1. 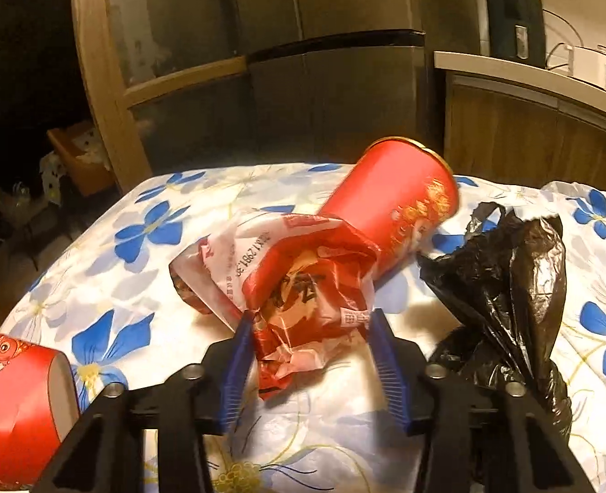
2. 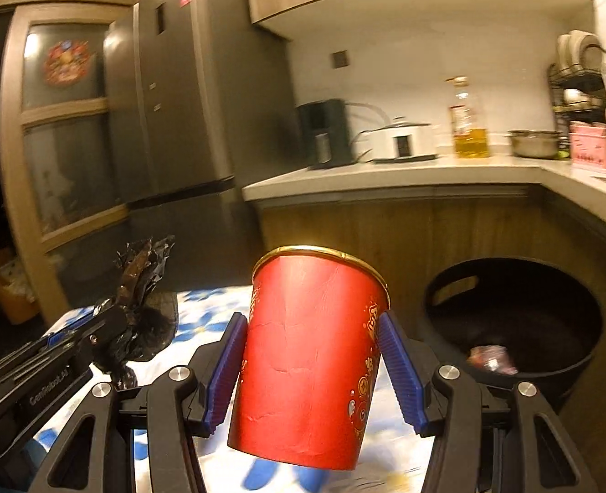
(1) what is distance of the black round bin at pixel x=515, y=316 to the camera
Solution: The distance between the lens and the black round bin at pixel x=515, y=316 is 30.3 cm.
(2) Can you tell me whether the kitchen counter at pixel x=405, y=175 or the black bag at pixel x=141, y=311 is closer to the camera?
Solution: Of the kitchen counter at pixel x=405, y=175 and the black bag at pixel x=141, y=311, the lower depth value goes to the black bag.
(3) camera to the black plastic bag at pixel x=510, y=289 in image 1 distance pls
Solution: The black plastic bag at pixel x=510, y=289 in image 1 is at a depth of 8.5 cm.
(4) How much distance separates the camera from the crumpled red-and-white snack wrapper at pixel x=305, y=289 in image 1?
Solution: The camera depth at the crumpled red-and-white snack wrapper at pixel x=305, y=289 in image 1 is 11.0 cm.
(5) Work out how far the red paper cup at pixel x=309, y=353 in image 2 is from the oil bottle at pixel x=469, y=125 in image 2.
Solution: Between the red paper cup at pixel x=309, y=353 in image 2 and the oil bottle at pixel x=469, y=125 in image 2, the distance is 110.8 cm.
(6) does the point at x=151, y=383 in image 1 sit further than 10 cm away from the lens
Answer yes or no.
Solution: yes
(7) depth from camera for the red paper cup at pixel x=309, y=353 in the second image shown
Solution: From where the picture was taken, the red paper cup at pixel x=309, y=353 in the second image shown is about 9.2 cm away.
